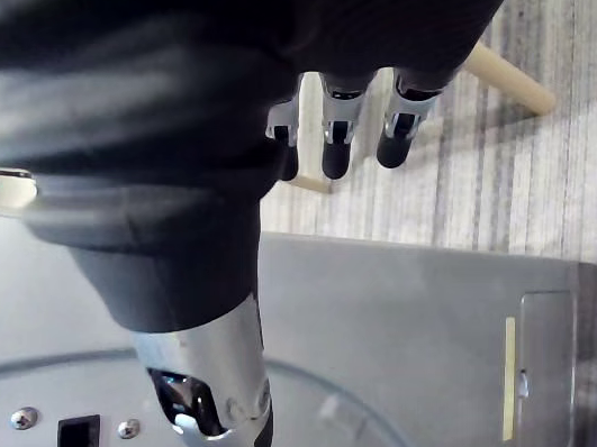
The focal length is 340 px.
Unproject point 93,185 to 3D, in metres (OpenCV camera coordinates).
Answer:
(-0.031, -0.006, 0.052)

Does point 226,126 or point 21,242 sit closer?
point 226,126

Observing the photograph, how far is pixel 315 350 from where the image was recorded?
0.651ft

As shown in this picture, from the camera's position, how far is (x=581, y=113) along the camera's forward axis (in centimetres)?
49.5

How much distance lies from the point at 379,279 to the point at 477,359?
138 mm

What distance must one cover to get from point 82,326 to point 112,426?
47mm

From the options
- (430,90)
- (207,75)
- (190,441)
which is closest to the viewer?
(207,75)

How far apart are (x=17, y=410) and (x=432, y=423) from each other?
10.00 inches

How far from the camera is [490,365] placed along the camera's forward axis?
0.301 metres

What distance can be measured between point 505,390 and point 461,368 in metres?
0.089

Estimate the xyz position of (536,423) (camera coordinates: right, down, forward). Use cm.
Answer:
(25.9, 21.7, 34.7)

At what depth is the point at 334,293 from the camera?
0.703 ft

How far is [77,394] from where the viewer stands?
0.139 metres

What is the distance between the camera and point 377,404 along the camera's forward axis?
217 millimetres

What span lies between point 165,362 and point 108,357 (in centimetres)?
11.0

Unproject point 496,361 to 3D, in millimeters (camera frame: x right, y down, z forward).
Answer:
(187, 130, 308)

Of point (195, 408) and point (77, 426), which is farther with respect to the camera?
point (77, 426)

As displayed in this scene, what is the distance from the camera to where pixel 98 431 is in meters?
0.142

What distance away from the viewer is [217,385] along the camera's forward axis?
65 mm

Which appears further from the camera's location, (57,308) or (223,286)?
(57,308)

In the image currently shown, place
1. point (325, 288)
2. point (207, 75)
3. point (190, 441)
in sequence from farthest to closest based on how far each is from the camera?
1. point (325, 288)
2. point (190, 441)
3. point (207, 75)

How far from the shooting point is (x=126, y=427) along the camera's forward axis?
14.7 centimetres

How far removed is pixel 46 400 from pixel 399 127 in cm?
18.9
